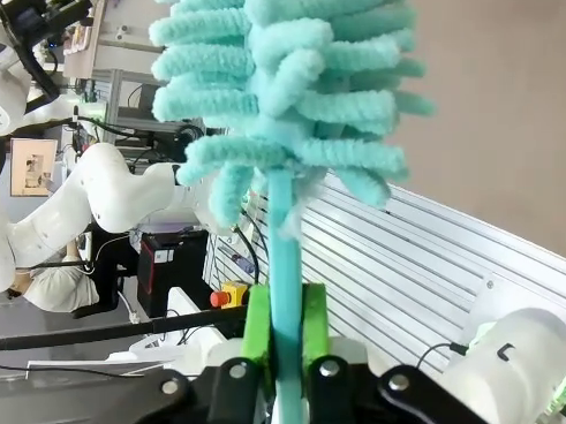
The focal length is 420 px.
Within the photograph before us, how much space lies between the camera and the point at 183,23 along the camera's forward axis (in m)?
0.10

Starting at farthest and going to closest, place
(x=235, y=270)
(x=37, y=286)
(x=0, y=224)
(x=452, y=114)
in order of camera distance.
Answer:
1. (x=37, y=286)
2. (x=235, y=270)
3. (x=0, y=224)
4. (x=452, y=114)

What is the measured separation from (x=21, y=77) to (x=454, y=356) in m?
0.83

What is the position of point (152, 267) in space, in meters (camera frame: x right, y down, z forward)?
(-0.759, 0.326, 2.338)

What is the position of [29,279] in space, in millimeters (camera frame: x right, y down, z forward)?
(-1774, 472, 2522)

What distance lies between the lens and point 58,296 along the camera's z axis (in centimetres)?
256.9

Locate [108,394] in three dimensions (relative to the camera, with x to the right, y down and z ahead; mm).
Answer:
(-1453, 1533, 3055)

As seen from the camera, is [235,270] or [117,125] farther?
[117,125]

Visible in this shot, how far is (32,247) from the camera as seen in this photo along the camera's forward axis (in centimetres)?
80.8

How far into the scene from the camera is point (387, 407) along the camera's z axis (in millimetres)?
89

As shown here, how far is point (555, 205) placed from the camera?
37.2 centimetres

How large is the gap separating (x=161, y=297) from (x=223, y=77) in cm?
250.1

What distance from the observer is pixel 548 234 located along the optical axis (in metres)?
0.38

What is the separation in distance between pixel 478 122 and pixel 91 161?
79.4 centimetres

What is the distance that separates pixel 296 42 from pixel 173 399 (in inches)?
3.51

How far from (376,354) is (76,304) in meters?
2.55

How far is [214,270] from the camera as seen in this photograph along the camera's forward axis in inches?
47.68

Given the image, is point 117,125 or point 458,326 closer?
point 458,326

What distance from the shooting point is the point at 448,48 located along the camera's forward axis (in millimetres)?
462

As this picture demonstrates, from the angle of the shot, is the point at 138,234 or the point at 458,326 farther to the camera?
the point at 138,234

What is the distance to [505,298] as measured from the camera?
54.4cm

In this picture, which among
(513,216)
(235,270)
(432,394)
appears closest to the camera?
(432,394)

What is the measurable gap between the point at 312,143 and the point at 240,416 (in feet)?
0.22
